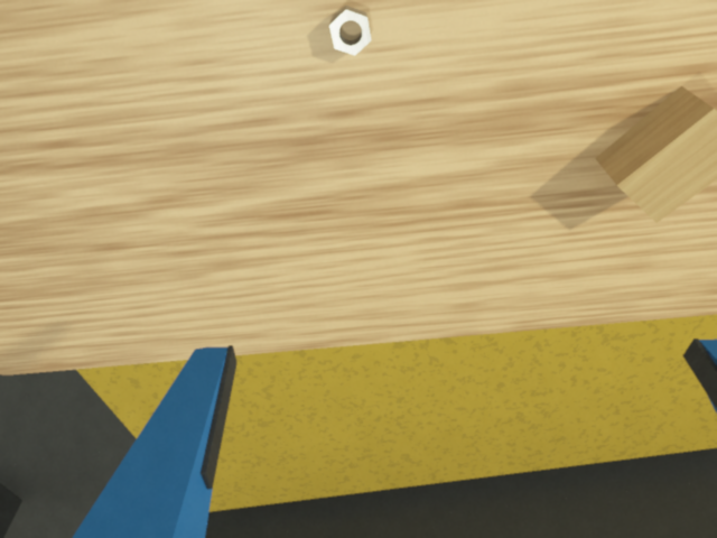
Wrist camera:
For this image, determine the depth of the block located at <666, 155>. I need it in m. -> I'd estimate 0.282 meters.
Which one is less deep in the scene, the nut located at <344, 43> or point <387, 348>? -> Going with the nut located at <344, 43>.
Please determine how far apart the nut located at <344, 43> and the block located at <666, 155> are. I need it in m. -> It's about 0.186 meters.
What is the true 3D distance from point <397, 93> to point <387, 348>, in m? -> 0.213 meters or so.
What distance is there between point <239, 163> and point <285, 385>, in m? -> The distance is about 0.217 meters.
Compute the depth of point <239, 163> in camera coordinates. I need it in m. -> Estimated at 0.316 meters.
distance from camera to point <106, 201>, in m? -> 0.332 meters or so.
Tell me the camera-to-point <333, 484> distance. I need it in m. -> 0.564 meters, roughly.
